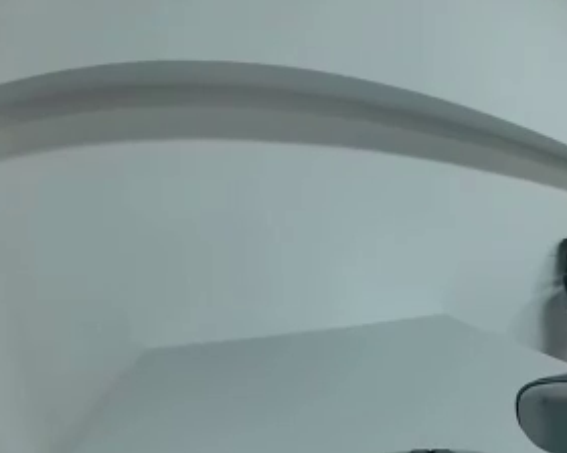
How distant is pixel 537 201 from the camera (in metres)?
1.052

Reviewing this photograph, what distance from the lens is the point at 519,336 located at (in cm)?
101.9

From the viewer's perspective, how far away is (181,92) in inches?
37.84

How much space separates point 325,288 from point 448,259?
1.554 ft

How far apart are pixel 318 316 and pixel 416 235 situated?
1.431ft

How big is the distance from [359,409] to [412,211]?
28.83 inches

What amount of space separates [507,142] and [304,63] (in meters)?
0.866

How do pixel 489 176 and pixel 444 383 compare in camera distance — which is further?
pixel 489 176

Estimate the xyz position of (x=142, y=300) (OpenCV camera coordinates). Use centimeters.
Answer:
(-41.6, 19.3, 92.9)

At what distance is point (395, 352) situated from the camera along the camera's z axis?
27.33 inches

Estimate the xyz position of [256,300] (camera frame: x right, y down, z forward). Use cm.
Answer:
(-8.8, 21.7, 95.4)

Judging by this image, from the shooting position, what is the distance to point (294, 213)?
3.208 ft

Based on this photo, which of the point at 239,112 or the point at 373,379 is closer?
the point at 373,379

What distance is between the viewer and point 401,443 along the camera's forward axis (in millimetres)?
349

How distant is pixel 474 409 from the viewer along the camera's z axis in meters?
0.381

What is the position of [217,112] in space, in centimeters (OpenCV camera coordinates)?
(-20.3, -33.3, 97.4)

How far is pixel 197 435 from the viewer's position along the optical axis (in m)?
0.462

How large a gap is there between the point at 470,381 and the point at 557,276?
109.2cm

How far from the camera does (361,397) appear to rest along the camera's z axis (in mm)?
506

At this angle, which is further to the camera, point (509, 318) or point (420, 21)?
point (509, 318)

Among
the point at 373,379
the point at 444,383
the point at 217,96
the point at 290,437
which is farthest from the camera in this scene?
the point at 217,96

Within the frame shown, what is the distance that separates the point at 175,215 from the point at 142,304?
266 millimetres

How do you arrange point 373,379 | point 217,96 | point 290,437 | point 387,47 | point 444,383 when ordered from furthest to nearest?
point 217,96
point 387,47
point 373,379
point 444,383
point 290,437
